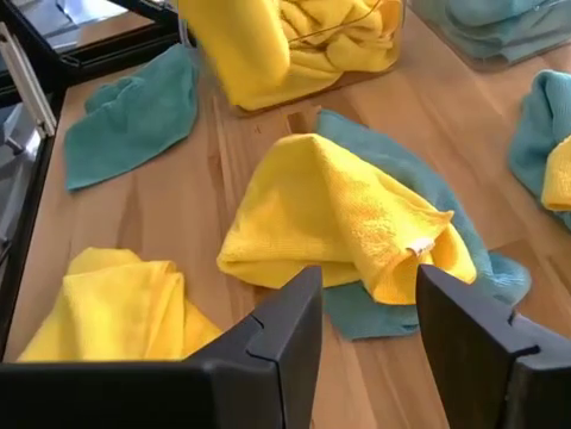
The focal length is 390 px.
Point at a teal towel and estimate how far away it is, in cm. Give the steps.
Position in the image: (142, 109)
Edges: (66, 157), (195, 83)
Size in the image = √((195 − 66)² + (157 − 83)²) = 149 px
Real size ≈ 18.7 cm
Depth = focal length × real size ÷ size in the image = 390 × 18.7 ÷ 149 = 48.9 cm
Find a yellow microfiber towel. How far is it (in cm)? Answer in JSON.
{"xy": [123, 317], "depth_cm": 32.2}
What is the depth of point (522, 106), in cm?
42.0
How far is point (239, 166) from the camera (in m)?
0.442
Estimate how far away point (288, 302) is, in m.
0.080
